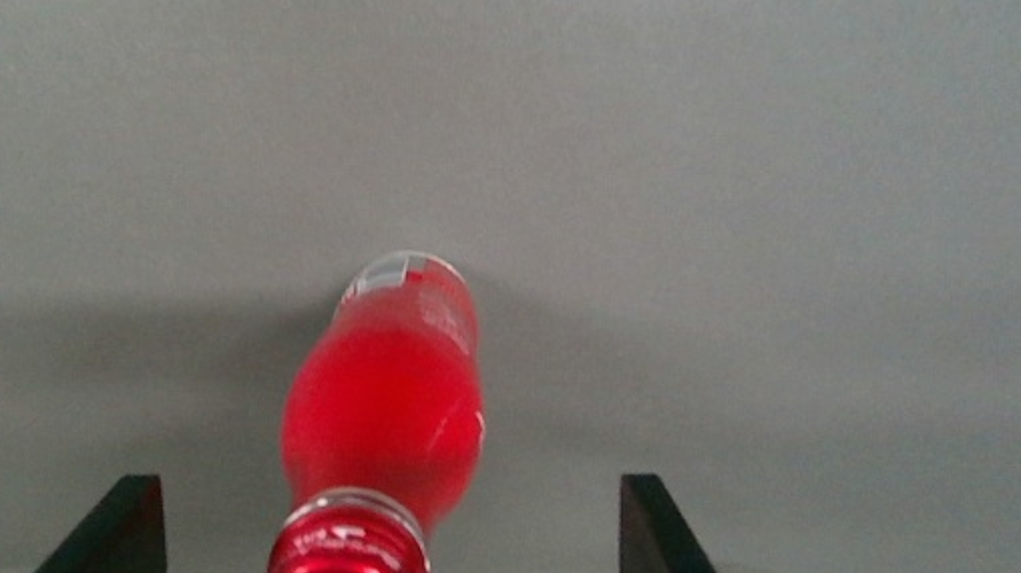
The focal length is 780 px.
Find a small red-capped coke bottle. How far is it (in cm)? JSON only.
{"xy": [384, 415], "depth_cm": 17.5}
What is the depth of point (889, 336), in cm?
30.4
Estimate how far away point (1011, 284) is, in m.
0.301
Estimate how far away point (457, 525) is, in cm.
31.7
